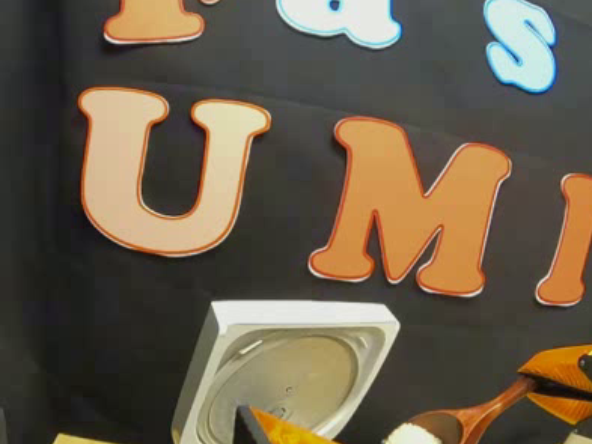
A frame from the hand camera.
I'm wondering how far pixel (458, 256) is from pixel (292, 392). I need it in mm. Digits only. 512
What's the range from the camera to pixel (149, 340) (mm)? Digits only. 860
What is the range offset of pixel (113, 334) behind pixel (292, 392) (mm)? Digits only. 327
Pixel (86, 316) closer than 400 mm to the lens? no
